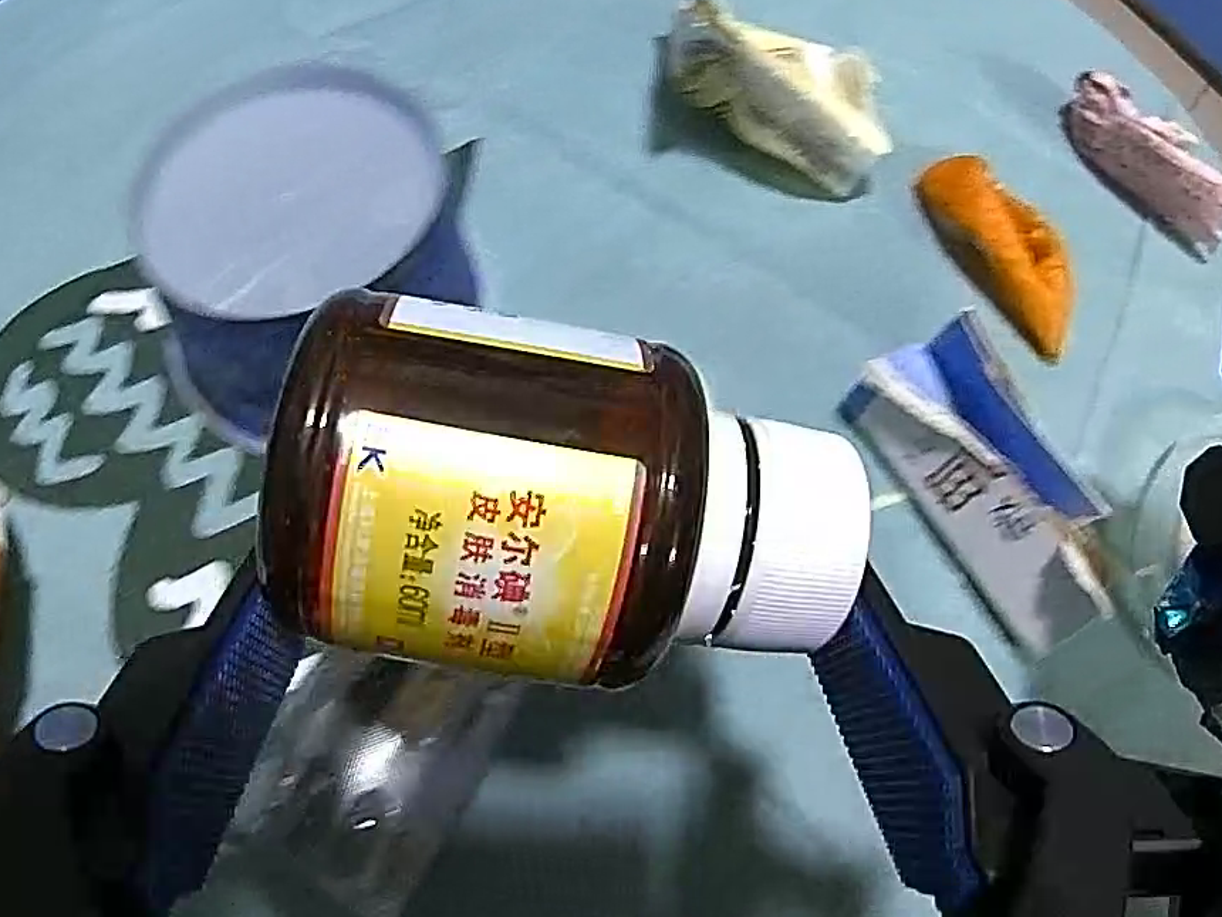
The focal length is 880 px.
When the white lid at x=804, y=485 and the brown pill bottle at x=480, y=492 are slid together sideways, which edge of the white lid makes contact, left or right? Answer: left
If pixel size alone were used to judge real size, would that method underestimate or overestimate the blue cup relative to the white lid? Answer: underestimate
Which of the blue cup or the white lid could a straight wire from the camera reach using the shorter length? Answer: the white lid
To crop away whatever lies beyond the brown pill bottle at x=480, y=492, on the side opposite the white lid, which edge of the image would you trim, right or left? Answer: left
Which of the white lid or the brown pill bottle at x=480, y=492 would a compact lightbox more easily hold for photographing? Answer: the white lid
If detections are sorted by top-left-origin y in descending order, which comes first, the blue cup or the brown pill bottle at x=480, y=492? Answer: the brown pill bottle
